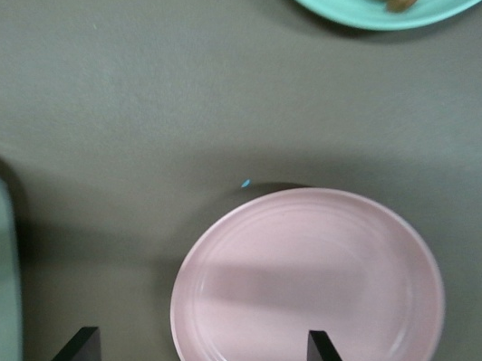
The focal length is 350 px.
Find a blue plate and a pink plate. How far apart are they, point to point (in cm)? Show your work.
Blue plate: at (357, 11), depth ~ 22.0 cm
Pink plate: at (299, 261), depth ~ 27.0 cm
Offset across the image ~ 16.7 cm
Depth offset = 27.0 - 22.0 = 5.0 cm
Total distance = sqrt(offset across the image**2 + depth offset**2) = sqrt(16.7**2 + 5.0**2) = 17.4 cm
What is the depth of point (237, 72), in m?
0.241
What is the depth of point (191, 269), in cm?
26.0
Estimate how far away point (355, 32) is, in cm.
23.3
